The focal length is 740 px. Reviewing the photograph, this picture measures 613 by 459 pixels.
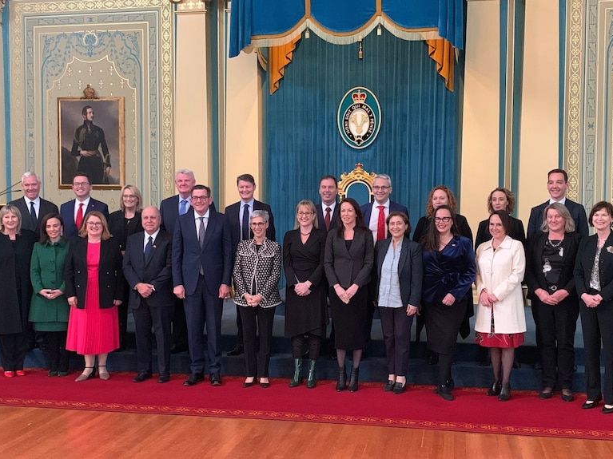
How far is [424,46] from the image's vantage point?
327 inches

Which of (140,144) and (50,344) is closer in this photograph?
(50,344)

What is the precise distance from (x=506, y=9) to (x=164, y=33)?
3.90 meters

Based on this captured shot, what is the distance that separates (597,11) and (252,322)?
17.0 ft

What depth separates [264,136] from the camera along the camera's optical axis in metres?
8.76

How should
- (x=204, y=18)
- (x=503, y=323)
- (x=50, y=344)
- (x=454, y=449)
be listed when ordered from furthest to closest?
(x=204, y=18) > (x=50, y=344) > (x=503, y=323) > (x=454, y=449)

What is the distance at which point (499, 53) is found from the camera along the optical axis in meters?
7.91

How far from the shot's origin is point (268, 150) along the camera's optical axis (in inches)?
345

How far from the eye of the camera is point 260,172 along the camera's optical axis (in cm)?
854

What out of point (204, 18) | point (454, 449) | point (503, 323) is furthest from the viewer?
point (204, 18)

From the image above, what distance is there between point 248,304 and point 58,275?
1.65 m

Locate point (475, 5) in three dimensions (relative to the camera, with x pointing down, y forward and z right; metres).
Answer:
(-2.41, 7.97, 1.83)

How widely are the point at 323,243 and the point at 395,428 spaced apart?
5.12ft

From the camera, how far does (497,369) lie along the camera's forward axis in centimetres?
535

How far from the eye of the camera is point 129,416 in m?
4.89

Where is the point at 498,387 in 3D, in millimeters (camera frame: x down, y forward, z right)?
(1153, 5394, 1397)

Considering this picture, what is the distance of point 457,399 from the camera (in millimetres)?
5271

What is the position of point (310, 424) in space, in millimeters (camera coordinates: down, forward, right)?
(1234, 4680, 25)

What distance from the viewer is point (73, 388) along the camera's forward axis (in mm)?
5636

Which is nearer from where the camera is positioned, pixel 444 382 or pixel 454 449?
pixel 454 449

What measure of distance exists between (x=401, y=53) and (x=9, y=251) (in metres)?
4.77

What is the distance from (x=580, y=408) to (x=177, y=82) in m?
5.67

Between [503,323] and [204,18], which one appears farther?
[204,18]
